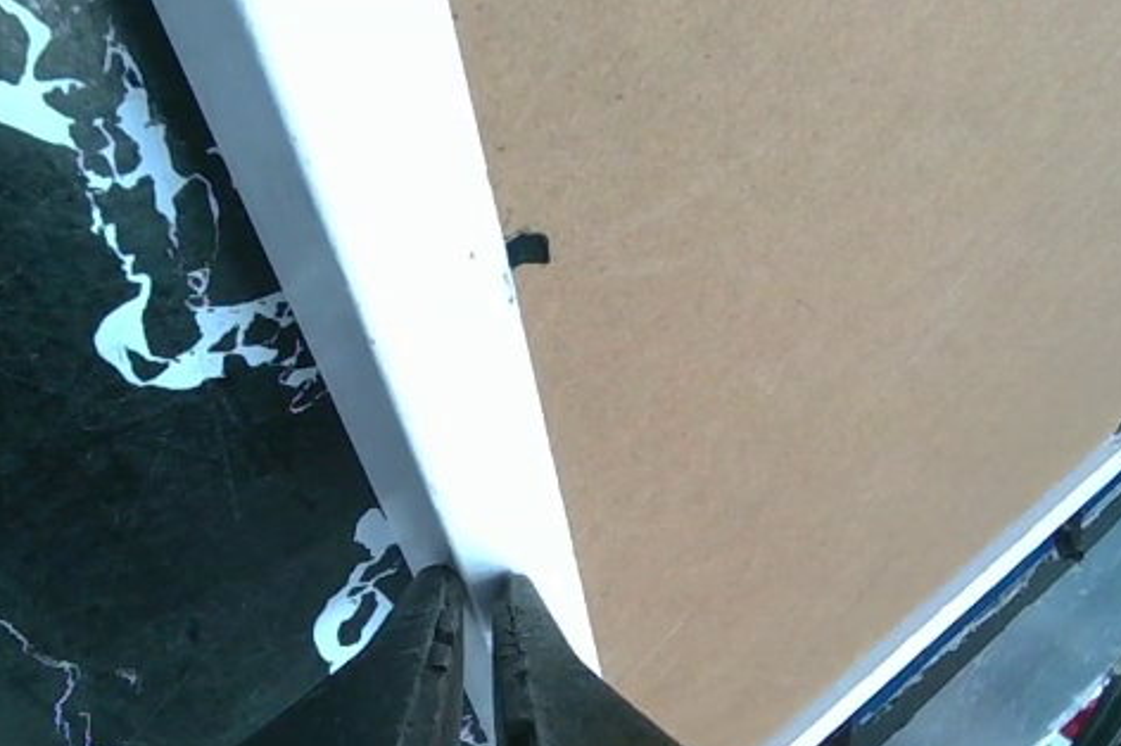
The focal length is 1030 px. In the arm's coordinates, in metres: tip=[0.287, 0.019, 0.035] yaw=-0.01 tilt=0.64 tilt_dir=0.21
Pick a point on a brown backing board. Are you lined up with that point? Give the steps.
Brown backing board: pixel (939, 141)
Where the gripper would land, going straight down: (409, 516)
Error right in the image ≈ 0.088 m
Error up in the image ≈ 0.044 m
Image right, in the arm's axes = (cos(yaw), sin(yaw)) = (cos(-0.01), sin(-0.01)) = (1.000, -0.010)
Image up, in the arm's axes = (-sin(yaw), cos(yaw)) = (0.010, 1.000)
Move = error right * image right + error up * image up = 0.088 * (1.000, -0.010) + 0.044 * (0.010, 1.000) = (0.088, 0.043) m
Goal = tip + move = (0.287, 0.019) + (0.088, 0.043) = (0.375, 0.062) m
Length of the move = sqrt(0.088^2 + 0.043^2) = 0.098 m
Lined up (within 0.02 m)? 0.098 >= 0.02, so no
